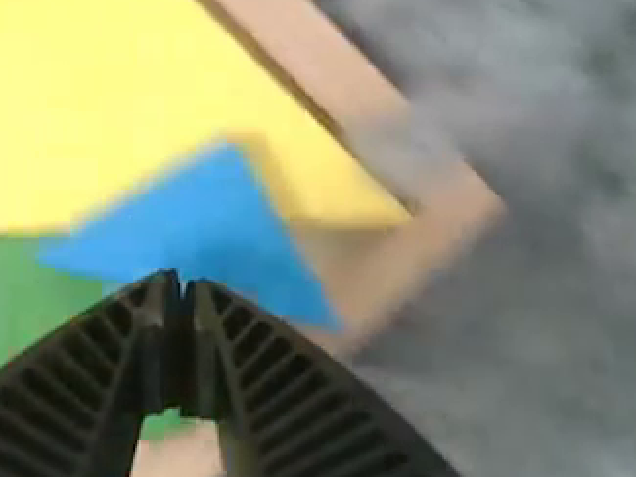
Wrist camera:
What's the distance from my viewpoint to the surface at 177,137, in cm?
around 13.7 cm

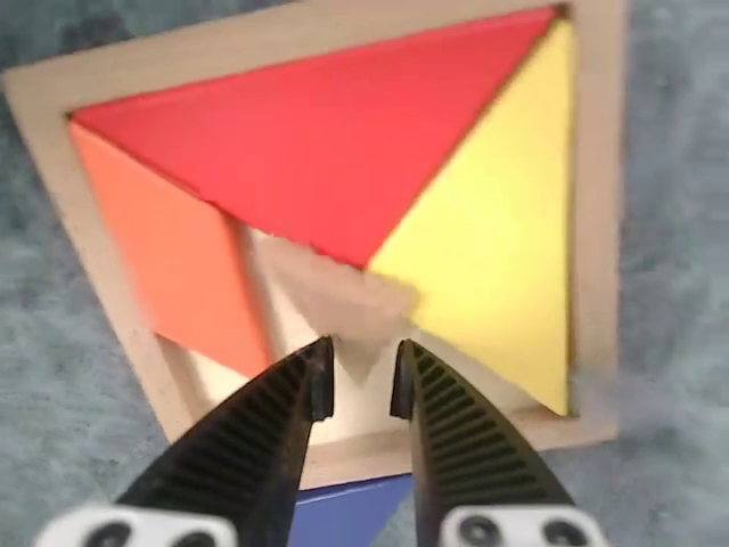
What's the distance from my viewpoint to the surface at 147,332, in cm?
around 12.8 cm

